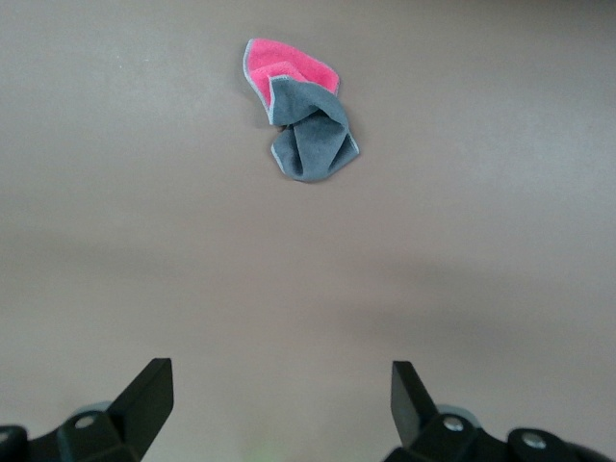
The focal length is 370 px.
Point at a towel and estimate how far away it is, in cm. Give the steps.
Location: (295, 86)
Endpoints: (280, 42), (326, 177)
Size in the image = √((326 − 280)² + (177 − 42)²) = 143 px
Actual size ≈ 19.5 cm
Depth = focal length × actual size ÷ size in the image = 370 × 19.5 ÷ 143 = 50.5 cm
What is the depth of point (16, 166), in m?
0.55
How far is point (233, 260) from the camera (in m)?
0.58
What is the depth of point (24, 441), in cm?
10.2
